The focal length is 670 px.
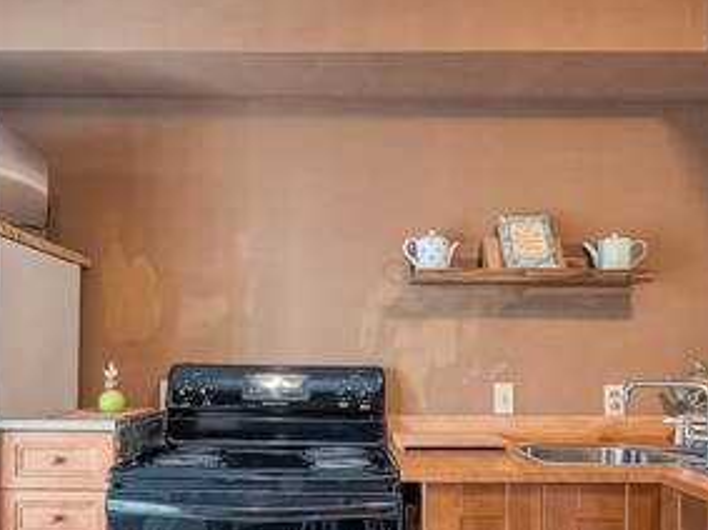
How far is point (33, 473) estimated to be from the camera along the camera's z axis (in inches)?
67.6

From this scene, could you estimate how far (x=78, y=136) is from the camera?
8.29ft

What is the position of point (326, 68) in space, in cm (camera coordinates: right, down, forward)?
(-9, -61, 227)

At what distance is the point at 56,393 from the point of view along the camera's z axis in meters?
2.13

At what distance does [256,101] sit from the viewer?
100 inches

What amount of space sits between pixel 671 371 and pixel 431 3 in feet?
4.96

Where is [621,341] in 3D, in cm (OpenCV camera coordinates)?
(98, 29, 244)

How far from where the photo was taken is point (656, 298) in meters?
2.47

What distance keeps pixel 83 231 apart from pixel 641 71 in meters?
1.99

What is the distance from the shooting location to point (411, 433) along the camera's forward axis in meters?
2.26

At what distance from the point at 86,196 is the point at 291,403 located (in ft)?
3.55

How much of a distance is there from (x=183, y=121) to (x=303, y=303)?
801 millimetres

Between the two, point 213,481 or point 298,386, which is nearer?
point 213,481

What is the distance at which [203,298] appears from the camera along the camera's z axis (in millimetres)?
2449

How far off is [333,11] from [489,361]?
1.27 meters

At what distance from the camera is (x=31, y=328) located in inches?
77.8

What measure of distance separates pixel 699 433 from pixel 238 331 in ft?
5.31

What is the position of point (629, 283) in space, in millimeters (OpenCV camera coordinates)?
(985, 84, 2423)

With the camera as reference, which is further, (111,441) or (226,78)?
(226,78)

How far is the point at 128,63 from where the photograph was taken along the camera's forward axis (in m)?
2.23
